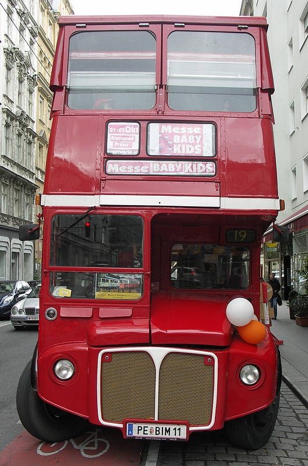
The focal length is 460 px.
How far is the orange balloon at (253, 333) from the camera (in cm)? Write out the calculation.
Edge pixels: (241, 338), (265, 326)
Physical size: about 24.0 cm
Size in pixels = sqrt((265 - 241)^2 + (338 - 326)^2) = 27 px
Distance = focal length * physical size / size in pixels = 460 * 24.0 / 27 = 408.9 cm
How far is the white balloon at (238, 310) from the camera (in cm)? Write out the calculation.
Edge pixels: (239, 297), (239, 326)
Physical size: about 25.9 cm
Size in pixels = 326 - 297 = 29 px
Distance = focal length * physical size / size in pixels = 460 * 25.9 / 29 = 410.8 cm
